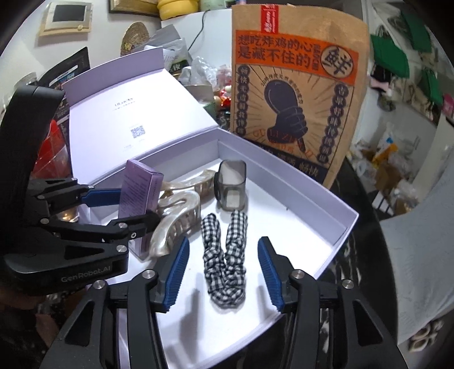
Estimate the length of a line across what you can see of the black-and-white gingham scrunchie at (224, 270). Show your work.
Physical size ≈ 3.4 cm
Edges: (203, 259), (244, 259)
Size in pixels = 244 - 203 = 41 px
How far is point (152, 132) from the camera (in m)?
0.219
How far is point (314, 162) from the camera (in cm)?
18.8
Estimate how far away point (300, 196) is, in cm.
17.6
